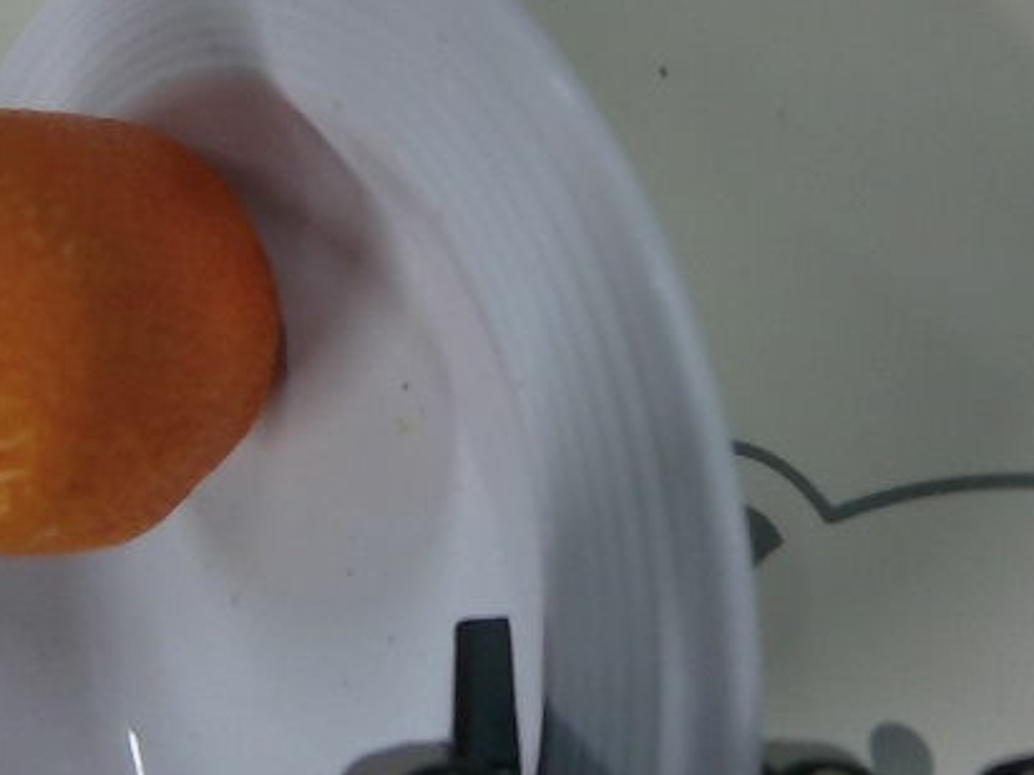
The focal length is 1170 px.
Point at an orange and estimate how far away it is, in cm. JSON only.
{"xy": [23, 313], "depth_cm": 15.4}
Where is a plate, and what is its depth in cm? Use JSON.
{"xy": [494, 431], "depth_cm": 18.6}
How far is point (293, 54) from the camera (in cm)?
15.8
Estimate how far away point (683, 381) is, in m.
0.115
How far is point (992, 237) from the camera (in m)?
0.156
